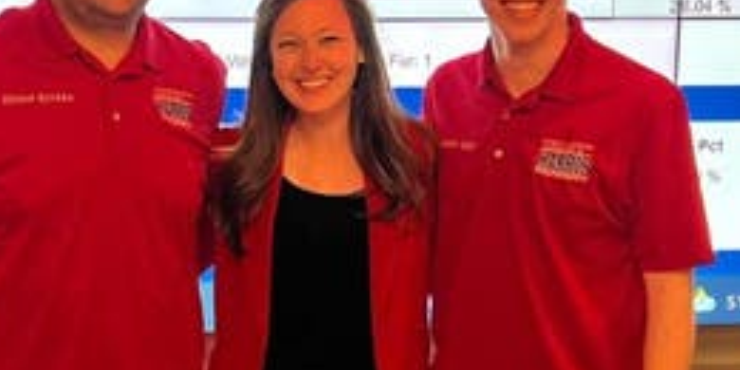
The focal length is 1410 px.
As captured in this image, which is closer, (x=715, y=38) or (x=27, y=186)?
(x=27, y=186)

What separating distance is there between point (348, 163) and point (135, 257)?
1.13ft

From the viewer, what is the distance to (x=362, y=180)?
2093 mm

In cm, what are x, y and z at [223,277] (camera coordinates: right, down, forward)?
(-22, 14, 211)

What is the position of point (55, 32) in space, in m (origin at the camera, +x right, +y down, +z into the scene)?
(-0.46, -0.22, 2.08)

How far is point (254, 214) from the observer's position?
6.78 feet

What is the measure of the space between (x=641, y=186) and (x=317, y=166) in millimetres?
473

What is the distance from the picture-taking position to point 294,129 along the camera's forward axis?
6.96ft

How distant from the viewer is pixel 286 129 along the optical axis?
2118 millimetres

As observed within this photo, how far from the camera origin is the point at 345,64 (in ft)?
6.75

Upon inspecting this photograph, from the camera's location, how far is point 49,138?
2028 mm

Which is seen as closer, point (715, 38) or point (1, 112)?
point (1, 112)

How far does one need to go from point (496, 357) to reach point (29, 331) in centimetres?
70

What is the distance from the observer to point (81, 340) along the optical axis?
206 cm

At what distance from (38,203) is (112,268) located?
143 millimetres

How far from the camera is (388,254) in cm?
207

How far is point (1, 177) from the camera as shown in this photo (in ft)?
6.61

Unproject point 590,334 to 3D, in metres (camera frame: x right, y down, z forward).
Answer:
(0.33, 0.22, 2.11)

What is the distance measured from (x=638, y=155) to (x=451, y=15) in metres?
0.86

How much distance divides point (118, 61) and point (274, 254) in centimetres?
38

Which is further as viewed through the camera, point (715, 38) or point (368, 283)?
point (715, 38)
